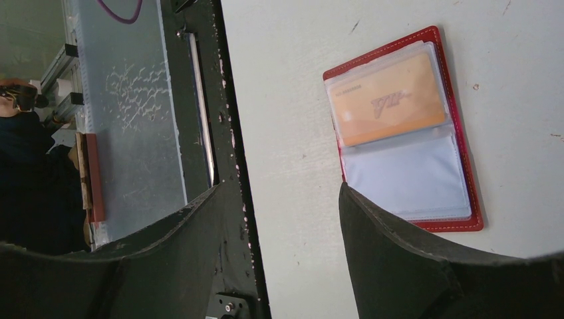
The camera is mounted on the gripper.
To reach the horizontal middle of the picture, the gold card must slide left.
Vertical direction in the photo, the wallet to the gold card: up.
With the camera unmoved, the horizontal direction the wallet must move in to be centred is left.
